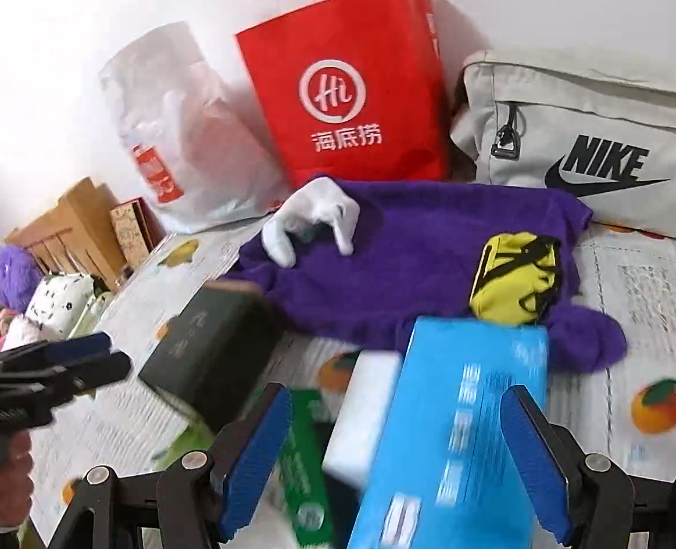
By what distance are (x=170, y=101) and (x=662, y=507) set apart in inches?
21.67

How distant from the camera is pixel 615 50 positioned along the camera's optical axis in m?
0.305

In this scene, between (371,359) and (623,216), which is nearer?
(371,359)

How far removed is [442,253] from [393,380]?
0.177 meters

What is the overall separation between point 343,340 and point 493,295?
13.1 cm

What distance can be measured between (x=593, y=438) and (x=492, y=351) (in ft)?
0.330

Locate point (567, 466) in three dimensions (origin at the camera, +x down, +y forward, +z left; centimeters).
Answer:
(4.5, 6.2, -5.2)

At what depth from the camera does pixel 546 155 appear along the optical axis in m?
0.310

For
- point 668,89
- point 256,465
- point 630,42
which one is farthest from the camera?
point 630,42

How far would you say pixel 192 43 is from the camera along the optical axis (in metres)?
0.397

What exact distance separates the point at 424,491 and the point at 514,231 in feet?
0.935

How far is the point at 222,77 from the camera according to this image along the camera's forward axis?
1.799 feet

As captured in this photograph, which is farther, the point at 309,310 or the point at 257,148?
the point at 257,148

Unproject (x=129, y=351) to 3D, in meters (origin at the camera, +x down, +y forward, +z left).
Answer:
(0.093, 0.401, 0.276)

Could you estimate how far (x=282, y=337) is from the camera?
334 millimetres

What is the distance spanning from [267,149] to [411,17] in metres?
0.301

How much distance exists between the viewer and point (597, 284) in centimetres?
26.2

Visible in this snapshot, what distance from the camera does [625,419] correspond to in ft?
0.557

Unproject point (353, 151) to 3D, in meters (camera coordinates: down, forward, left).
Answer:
(-0.160, 0.448, -0.017)

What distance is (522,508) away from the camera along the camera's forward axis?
12.1 cm

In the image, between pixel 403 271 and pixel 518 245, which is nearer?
pixel 518 245

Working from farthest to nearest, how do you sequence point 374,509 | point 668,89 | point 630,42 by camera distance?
point 630,42 → point 668,89 → point 374,509

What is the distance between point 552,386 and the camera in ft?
0.697
